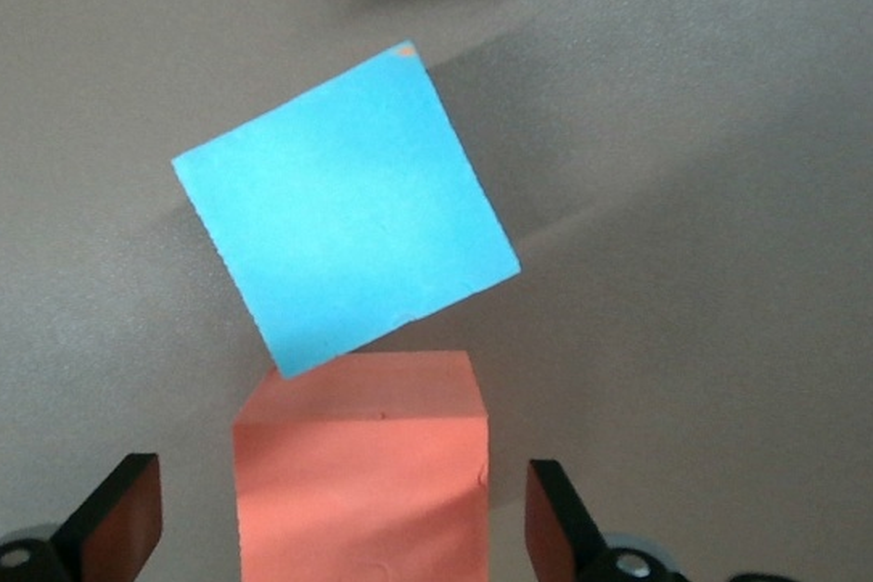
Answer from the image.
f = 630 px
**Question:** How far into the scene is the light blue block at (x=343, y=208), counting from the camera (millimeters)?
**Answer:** Close to 141 millimeters.

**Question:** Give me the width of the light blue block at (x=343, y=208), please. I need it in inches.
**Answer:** Approximately 2.3 inches.

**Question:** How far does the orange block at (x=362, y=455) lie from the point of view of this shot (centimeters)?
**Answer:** Looks like 14.2 centimeters.

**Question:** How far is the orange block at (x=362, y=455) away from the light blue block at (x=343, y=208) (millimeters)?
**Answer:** I'd say 57 millimeters.

